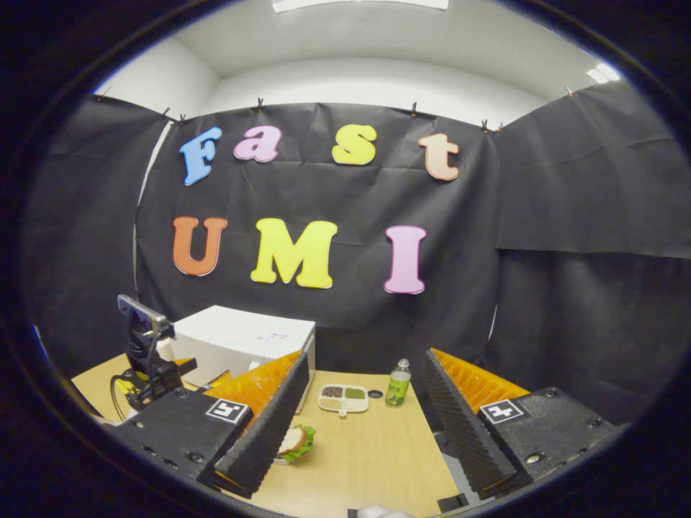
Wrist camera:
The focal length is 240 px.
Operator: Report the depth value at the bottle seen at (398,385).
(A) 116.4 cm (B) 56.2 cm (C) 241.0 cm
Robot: B
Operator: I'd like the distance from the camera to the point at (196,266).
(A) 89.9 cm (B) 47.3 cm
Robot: A
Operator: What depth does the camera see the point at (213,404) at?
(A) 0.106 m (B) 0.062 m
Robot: B
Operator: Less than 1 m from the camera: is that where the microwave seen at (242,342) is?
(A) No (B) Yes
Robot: B
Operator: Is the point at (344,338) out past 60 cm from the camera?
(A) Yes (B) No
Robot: A
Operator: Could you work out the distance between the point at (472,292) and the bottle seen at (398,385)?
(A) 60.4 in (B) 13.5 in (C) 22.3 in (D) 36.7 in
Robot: C
